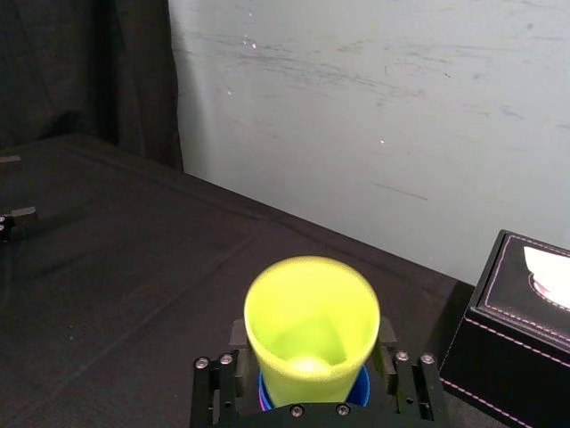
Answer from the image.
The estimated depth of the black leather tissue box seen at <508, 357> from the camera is 0.244m.
